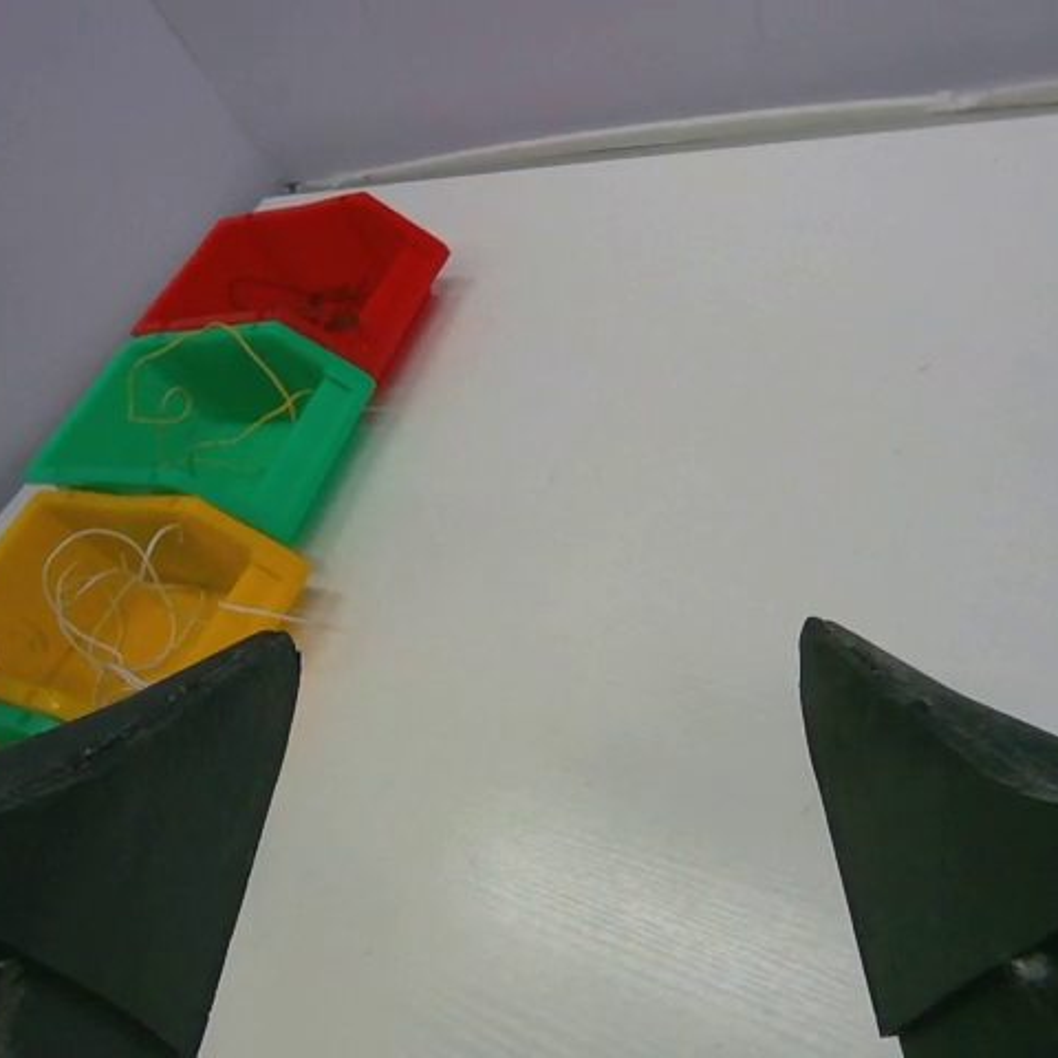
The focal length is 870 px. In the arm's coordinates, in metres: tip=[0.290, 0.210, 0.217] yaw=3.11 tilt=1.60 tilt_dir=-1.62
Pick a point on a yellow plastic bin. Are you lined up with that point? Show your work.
Yellow plastic bin: at (157, 578)
Going straight down, the gripper lands at: (795, 961)
Offset right in the picture ≈ -0.330 m
Offset up in the picture ≈ 0.240 m
Picture right, in the arm's axes = (cos(yaw), sin(yaw)) = (cos(3.11), sin(3.11)) = (-1.000, 0.032)
Picture up, in the arm's axes = (-sin(yaw), cos(yaw)) = (-0.032, -1.000)
Move = offset right × picture right + offset up × picture up = -0.330 × (-1.000, 0.032) + 0.240 × (-0.032, -1.000) = (0.322, -0.251) m
Target = tip + move = (0.290, 0.210) + (0.322, -0.251) = (0.612, -0.041) m
Length of the move = √(0.322² + (-0.251)²) = 0.408 m
Lined up (within 0.02 m)? 0.408 ≥ 0.02, so no
